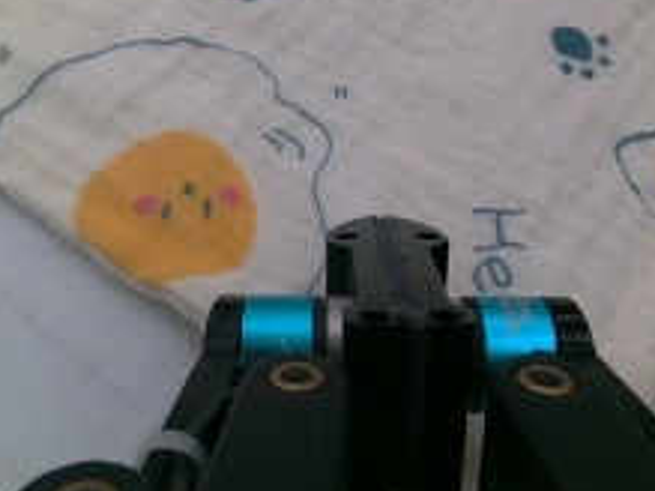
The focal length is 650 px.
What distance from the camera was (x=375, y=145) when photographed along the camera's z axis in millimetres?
143

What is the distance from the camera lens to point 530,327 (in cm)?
8.2

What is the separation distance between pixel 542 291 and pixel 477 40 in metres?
0.07

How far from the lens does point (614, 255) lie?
13.1 cm

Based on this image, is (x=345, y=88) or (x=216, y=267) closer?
(x=216, y=267)

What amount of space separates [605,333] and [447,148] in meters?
0.05

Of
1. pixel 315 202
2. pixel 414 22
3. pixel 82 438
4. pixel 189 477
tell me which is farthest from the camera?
pixel 414 22

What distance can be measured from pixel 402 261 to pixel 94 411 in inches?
2.42

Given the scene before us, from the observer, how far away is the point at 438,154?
5.61 inches

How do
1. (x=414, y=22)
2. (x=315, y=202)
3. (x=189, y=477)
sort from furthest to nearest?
1. (x=414, y=22)
2. (x=315, y=202)
3. (x=189, y=477)

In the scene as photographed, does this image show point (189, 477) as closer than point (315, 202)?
Yes

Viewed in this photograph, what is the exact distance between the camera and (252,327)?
83 millimetres

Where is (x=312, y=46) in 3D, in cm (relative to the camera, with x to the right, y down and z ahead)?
(-0.4, -4.9, 15.8)

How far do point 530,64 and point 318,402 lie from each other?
0.12 metres

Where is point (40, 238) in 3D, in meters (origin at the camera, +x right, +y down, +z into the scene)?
(-0.058, -0.002, 0.130)

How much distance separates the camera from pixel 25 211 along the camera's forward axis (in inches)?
5.24

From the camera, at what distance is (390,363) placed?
0.08m

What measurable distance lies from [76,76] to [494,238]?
103mm

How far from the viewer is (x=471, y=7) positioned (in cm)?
16.6

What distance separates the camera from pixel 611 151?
0.473ft

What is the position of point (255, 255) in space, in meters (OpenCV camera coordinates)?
(-0.014, 0.002, 0.129)

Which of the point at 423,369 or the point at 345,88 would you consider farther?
the point at 345,88

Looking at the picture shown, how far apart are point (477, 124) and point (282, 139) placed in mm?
44
